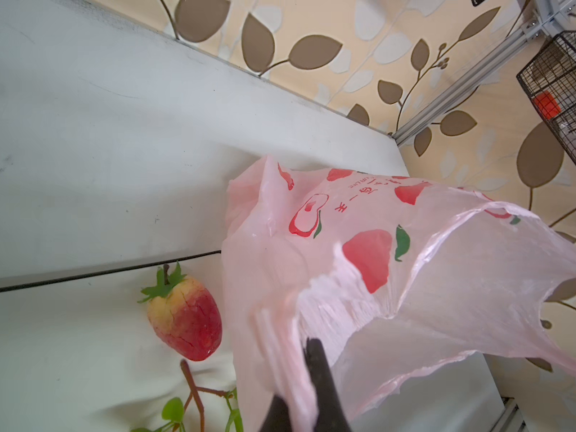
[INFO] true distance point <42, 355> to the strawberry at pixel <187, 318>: 10.3 cm
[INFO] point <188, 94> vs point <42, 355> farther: Point <188, 94>
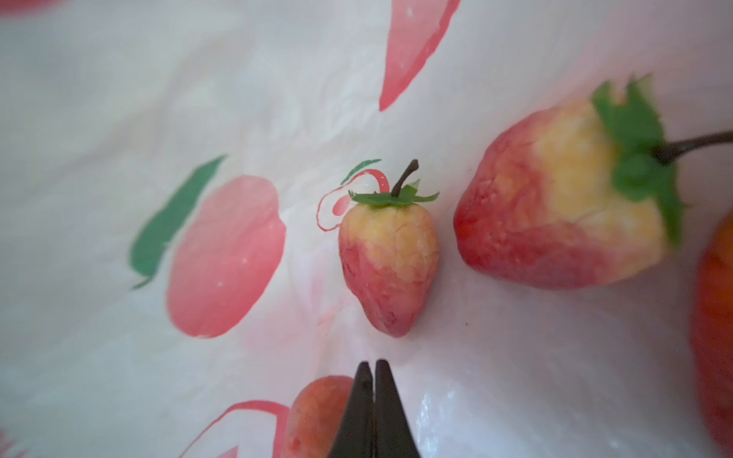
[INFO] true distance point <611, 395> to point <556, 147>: 8.3 cm
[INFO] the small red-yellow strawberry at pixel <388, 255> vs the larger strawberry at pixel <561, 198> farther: The small red-yellow strawberry
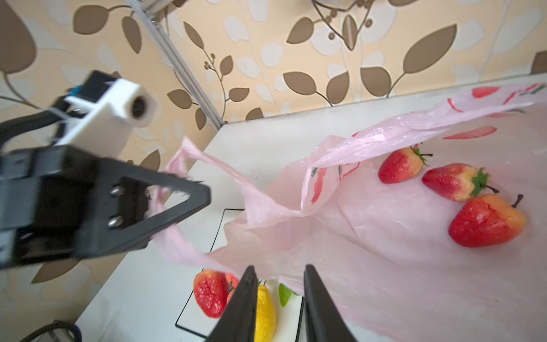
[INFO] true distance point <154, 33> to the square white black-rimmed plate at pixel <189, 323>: 79.4 cm
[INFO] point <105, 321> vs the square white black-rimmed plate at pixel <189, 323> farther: Point <105, 321>
